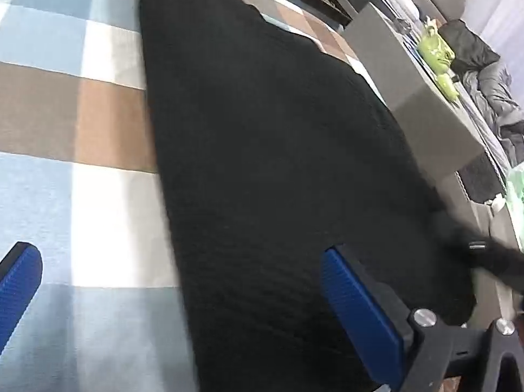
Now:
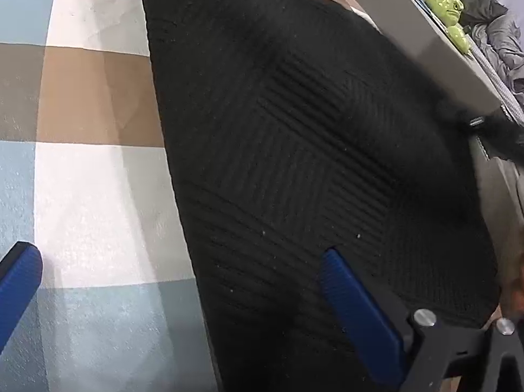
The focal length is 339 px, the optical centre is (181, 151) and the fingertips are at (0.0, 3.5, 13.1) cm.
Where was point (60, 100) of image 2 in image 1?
[94, 128]
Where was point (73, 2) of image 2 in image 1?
[104, 38]
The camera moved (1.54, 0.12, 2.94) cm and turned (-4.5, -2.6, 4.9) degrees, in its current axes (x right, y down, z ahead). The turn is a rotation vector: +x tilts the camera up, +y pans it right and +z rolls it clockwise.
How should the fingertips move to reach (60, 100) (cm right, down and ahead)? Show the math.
Same point in image 1: (94, 128)
Lens distortion: too large to triangulate
Depth by eye ≈ 14.8 cm
Right of the camera ≈ -5.6 cm
Down from the camera ≈ -2.4 cm
From the fingertips = (right, down, depth) - fingertips = (-5.6, -2.4, 14.8) - (0.0, 3.5, 13.1) = (-5.6, -5.9, 1.7) cm
Between the fingers? no
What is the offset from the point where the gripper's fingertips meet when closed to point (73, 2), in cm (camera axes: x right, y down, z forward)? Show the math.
Same point in image 1: (104, 38)
Lens distortion: too large to triangulate
Depth by eye ≈ 18.7 cm
Right of the camera ≈ -6.6 cm
Down from the camera ≈ -9.2 cm
From the fingertips = (right, down, depth) - fingertips = (-6.6, -9.2, 18.7) - (0.0, 3.5, 13.1) = (-6.6, -12.7, 5.6) cm
Between the fingers? no
